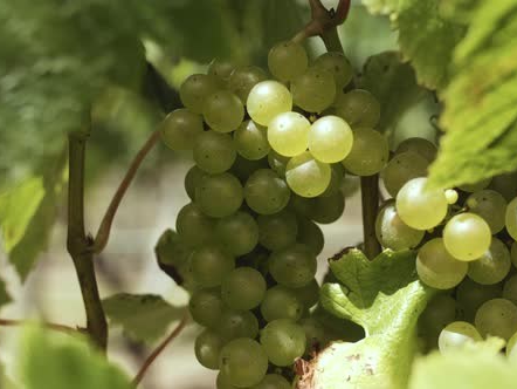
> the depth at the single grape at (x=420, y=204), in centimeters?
It's roughly 34.9 cm from the lens.
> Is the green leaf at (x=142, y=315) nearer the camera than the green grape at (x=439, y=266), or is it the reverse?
the green grape
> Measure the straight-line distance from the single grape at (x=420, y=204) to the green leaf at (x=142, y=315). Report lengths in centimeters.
Roughly 17.7 cm.
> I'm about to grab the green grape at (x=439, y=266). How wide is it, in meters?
Around 0.014 m, I'd say.
